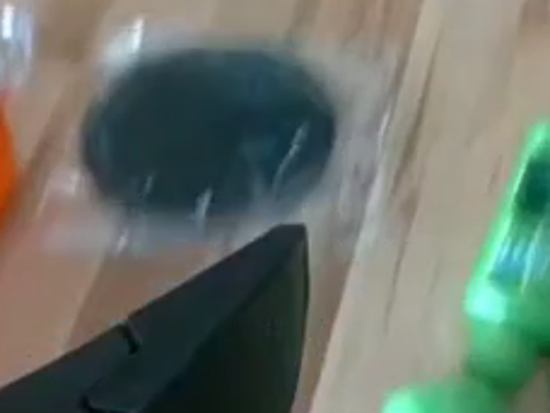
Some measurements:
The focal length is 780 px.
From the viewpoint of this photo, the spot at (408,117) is 315 mm away.
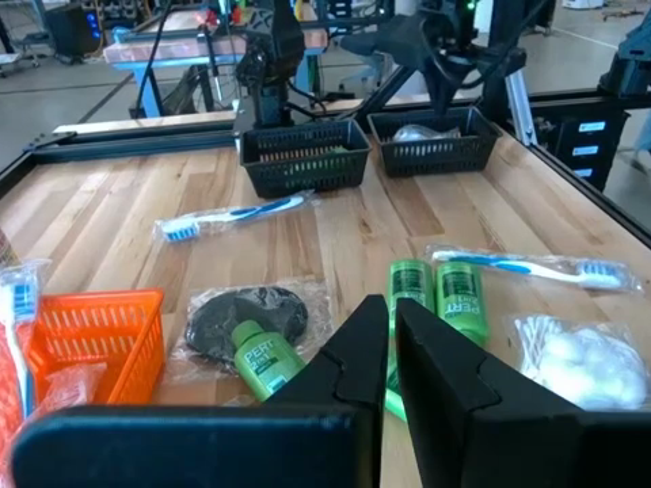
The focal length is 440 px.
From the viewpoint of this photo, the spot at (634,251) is 401 mm away.
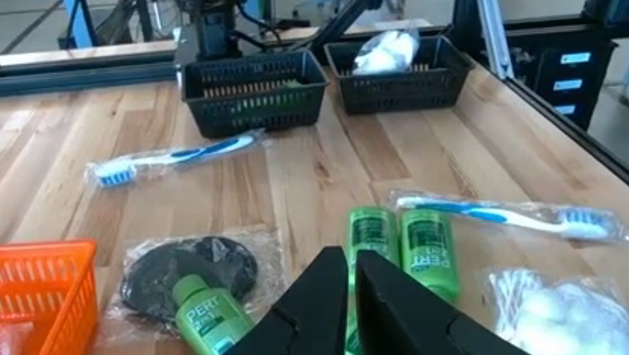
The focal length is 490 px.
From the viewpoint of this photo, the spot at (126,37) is 2221 mm away.
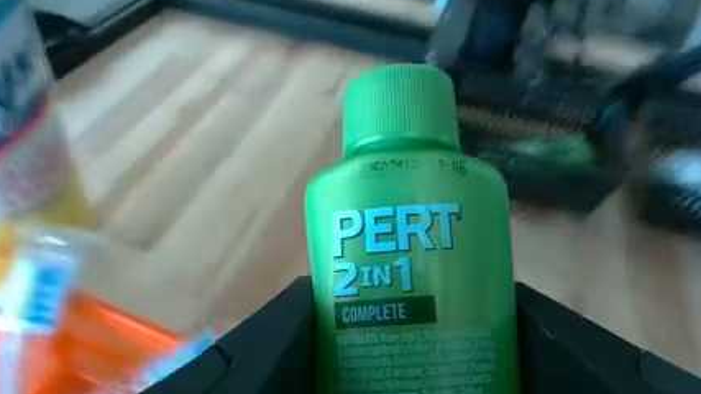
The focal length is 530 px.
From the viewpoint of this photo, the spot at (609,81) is 522 mm away.
